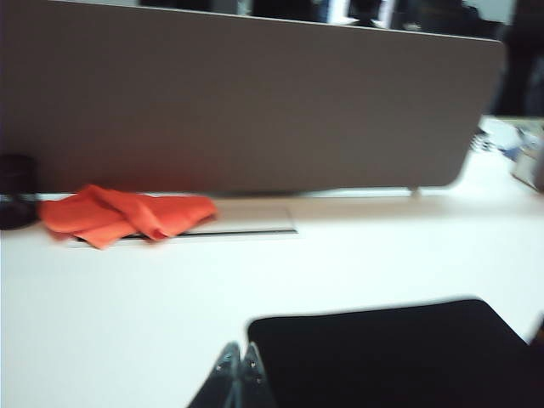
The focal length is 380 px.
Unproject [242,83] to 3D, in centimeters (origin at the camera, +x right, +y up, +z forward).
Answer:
(-6.4, 21.3, 67.7)

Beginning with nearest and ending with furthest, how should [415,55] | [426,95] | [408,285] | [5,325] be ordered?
1. [5,325]
2. [408,285]
3. [415,55]
4. [426,95]

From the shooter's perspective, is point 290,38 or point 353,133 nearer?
point 290,38

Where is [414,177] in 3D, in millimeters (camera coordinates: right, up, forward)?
(300, 62, 860)

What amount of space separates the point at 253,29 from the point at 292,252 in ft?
1.231

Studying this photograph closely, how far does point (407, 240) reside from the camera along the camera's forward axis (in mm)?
719

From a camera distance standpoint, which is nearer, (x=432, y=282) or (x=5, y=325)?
(x=5, y=325)

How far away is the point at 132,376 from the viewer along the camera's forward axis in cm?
42.3

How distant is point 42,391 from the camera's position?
39.7 centimetres

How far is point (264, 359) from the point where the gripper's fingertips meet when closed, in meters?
0.387

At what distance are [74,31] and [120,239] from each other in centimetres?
32.9

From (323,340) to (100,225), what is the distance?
41.9 cm

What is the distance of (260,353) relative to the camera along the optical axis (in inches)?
18.20

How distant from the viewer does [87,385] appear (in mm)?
408

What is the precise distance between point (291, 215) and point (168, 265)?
26.8 cm

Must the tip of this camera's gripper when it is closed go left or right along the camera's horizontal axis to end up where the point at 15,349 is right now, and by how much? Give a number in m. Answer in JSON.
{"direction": "left", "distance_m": 0.290}

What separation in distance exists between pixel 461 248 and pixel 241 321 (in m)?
0.445

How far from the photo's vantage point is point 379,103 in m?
0.748

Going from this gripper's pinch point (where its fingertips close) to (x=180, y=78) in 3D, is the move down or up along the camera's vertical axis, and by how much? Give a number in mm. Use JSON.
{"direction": "up", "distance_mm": 251}

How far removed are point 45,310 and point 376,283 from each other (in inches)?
18.16

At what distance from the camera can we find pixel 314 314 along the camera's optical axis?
1.739ft

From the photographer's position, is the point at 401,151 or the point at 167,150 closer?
the point at 167,150

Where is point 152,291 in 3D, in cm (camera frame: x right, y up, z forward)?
(-17.7, -12.1, 53.9)

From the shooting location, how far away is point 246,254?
0.635 meters

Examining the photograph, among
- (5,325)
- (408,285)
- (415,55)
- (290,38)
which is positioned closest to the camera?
(5,325)

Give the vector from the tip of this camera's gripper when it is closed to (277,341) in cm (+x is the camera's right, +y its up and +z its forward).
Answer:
(0.7, -13.1, 38.4)

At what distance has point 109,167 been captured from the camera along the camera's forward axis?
71.2 cm
